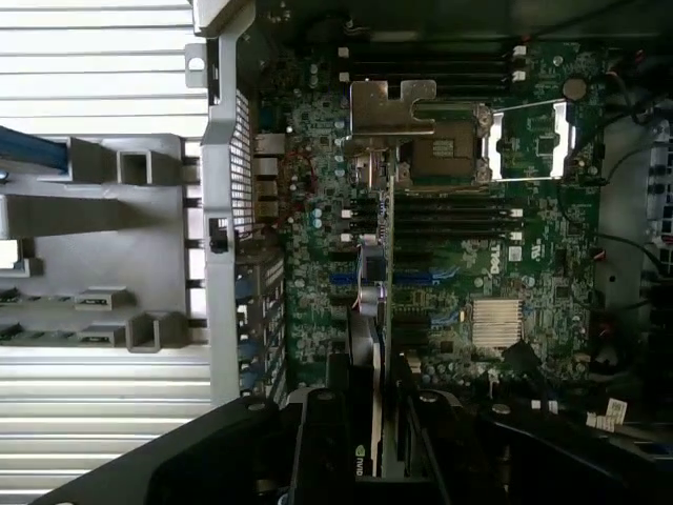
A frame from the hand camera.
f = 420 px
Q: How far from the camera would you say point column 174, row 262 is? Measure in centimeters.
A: approximately 39.9 cm
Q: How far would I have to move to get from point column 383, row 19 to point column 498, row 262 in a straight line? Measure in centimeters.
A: approximately 22.8 cm
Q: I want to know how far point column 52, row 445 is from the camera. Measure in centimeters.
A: approximately 42.6 cm
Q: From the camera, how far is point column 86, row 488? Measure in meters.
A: approximately 0.071 m
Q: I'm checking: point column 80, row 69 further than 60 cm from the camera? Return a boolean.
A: false
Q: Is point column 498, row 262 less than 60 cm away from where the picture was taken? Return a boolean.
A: true
